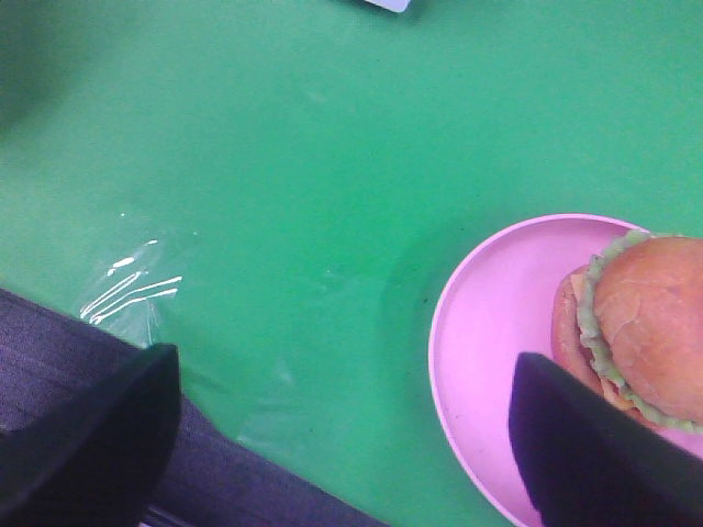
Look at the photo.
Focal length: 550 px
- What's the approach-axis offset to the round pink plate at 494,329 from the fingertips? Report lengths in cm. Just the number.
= 21.5
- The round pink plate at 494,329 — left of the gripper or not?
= No
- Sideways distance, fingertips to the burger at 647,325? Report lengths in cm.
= 15.0 to the right
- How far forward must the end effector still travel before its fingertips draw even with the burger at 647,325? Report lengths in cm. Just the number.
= 14.0
